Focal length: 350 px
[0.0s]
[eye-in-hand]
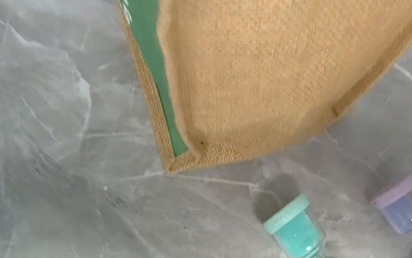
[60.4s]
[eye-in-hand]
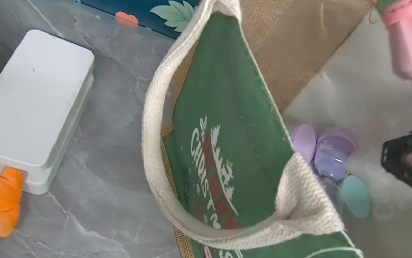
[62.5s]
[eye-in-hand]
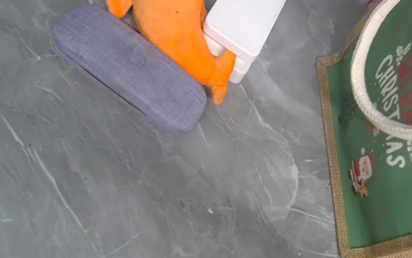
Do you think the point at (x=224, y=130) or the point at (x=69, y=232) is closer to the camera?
the point at (x=69, y=232)
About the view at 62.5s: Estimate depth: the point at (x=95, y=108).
36.6 cm
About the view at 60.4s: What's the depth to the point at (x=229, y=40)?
21.1 cm
